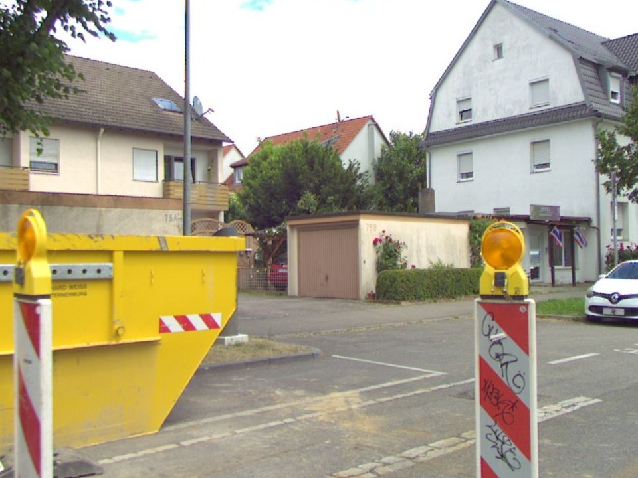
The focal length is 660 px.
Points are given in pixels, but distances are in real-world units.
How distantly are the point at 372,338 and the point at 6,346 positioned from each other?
315 inches

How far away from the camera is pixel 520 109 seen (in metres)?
33.7

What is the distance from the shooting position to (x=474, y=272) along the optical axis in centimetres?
2073

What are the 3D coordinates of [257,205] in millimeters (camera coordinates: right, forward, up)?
(-2988, 31571, 1538)

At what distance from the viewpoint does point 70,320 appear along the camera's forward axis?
16.3 feet

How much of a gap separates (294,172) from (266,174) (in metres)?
2.18

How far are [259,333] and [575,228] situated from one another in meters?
22.6

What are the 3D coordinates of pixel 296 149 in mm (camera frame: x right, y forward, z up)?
(-1228, 34559, 4521)

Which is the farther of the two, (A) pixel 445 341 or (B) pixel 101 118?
(B) pixel 101 118

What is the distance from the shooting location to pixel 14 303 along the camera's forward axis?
4677 millimetres

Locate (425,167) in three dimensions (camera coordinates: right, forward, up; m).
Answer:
(6.49, 42.11, 4.26)

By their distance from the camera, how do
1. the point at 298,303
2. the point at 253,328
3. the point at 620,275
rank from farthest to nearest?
1. the point at 298,303
2. the point at 620,275
3. the point at 253,328

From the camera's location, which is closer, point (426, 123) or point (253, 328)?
point (253, 328)

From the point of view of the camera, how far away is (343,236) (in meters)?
20.2

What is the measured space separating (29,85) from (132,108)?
20653mm

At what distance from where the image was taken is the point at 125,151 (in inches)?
1005

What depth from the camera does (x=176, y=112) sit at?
28.8m

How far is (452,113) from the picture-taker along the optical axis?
3673cm

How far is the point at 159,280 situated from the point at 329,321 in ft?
29.4

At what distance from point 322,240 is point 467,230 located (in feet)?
18.4

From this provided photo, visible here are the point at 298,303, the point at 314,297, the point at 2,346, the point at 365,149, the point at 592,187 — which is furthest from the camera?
the point at 365,149

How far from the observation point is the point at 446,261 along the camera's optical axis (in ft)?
72.1

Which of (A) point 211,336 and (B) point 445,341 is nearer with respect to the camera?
(A) point 211,336
